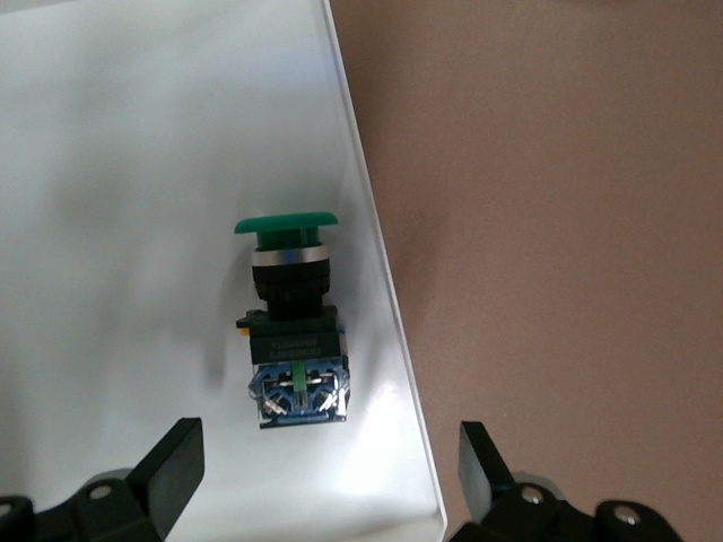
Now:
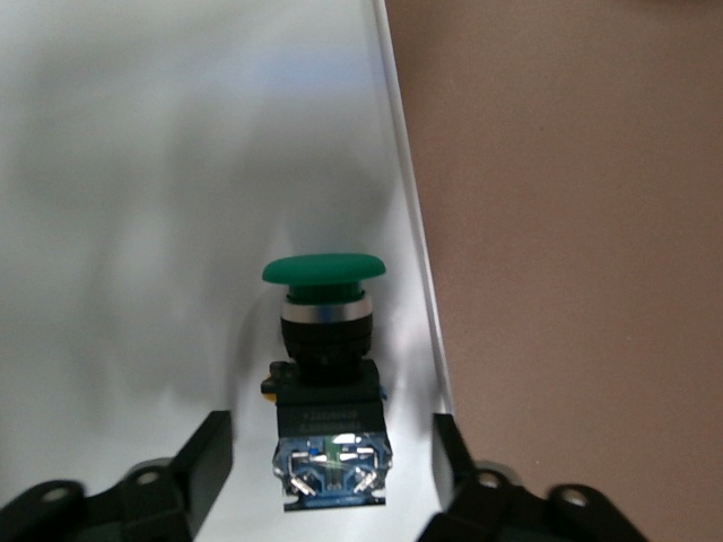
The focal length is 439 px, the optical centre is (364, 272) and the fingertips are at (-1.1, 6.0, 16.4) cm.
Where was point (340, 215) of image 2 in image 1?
[303, 182]
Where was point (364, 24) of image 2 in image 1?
[315, 22]
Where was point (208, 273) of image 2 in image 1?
[192, 238]
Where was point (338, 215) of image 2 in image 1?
[301, 182]
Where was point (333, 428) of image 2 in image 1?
[298, 354]
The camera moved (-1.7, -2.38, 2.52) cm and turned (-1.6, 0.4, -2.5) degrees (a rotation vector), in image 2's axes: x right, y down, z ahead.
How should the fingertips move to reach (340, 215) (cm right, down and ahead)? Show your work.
In image 1: (303, 182)
Lens distortion: small
Corrected for the turn = (303, 182) rotated by (1.6, -0.4, 2.5) degrees = (304, 166)
Shift in y = 166 - 215 = -49 px
Pixels from centre = 166 - 272 = -106 px
Depth = (focal length * move down - pixels from centre * move ahead) / shift = (439 * (-2.38) - (-106) * 2.52) / (-49) = (-1044.82 - (-267.12)) / (-49) = -777.7 / (-49) = 15.9 cm
Right of the camera = (x - centre x) * depth / focal length = (340 - 364) * 15.9 / 439 = -0.9 cm
Down from the camera = (y - centre y) * depth / focal length = (215 - 272) * 15.9 / 439 = -2.1 cm
From the fingertips = (right, down, depth) - fingertips = (-0.9, -2.1, 15.9) - (-1.1, 6.0, 16.4) = (0.2, -8.1, -0.5) cm
Is that point where the fingertips would close? no
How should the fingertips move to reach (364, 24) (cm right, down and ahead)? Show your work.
In image 1: (315, 22)
Lens distortion: small
Corrected for the turn = (315, 22) rotated by (1.6, -0.4, 2.5) degrees = (322, 3)
Shift in x = 322 - 364 = -42 px
Pixels from centre = 322 - 364 = -42 px
Depth = (focal length * move right - pixels from centre * move ahead) / shift = (439 * (-1.7) - (-42) * 2.52) / (-42) = (-746.3 - (-105.84)) / (-42) = -640.46 / (-42) = 15.2 cm
Right of the camera = (x - centre x) * depth / focal length = (364 - 364) * 15.2 / 439 = 0.0 cm
Down from the camera = (y - centre y) * depth / focal length = (24 - 272) * 15.2 / 439 = -8.6 cm
From the fingertips = (right, down, depth) - fingertips = (0.0, -8.6, 15.2) - (-1.1, 6.0, 16.4) = (1.1, -14.6, -1.2) cm
Is that point where the fingertips would close? no
